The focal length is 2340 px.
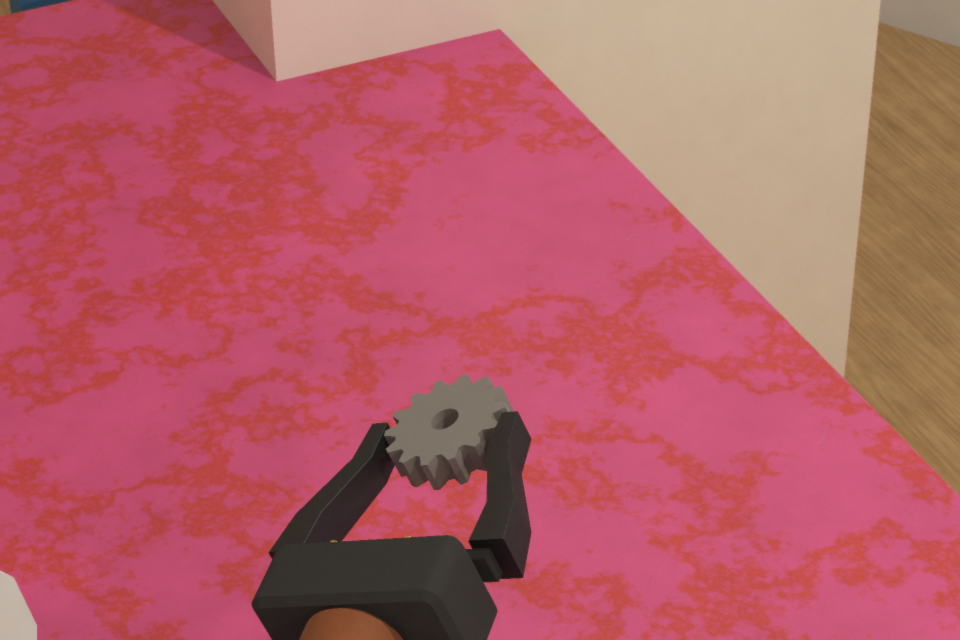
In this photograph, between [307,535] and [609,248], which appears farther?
[609,248]

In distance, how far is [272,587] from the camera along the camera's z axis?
0.920 meters

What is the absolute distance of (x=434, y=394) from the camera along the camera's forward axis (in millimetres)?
1007

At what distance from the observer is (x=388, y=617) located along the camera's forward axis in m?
0.898

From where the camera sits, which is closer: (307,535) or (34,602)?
(307,535)

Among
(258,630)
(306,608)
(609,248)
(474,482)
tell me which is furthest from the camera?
(609,248)

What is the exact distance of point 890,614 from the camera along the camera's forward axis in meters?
1.108

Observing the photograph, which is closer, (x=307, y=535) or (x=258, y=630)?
(x=307, y=535)

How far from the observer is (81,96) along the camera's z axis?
1513mm

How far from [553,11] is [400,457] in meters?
0.663

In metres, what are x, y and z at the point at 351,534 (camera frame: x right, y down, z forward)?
(-0.064, 0.106, 1.160)

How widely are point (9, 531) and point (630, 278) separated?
1.264ft

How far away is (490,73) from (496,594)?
1.645 ft

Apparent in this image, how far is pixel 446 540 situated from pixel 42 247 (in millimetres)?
543

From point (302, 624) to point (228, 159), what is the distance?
580mm

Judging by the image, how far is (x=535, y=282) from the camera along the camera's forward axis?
1.335 metres

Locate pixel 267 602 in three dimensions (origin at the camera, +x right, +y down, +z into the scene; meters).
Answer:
(-0.083, 0.111, 0.917)

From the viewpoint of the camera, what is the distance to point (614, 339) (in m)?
1.289

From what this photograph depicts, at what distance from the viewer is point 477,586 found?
2.993 ft

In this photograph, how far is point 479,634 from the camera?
91.0 centimetres

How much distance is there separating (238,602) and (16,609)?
1.463 feet

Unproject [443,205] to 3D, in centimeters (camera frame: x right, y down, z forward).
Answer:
(-2.2, -6.9, 140.2)

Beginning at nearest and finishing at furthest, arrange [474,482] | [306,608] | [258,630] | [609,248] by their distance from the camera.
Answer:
[306,608], [258,630], [474,482], [609,248]
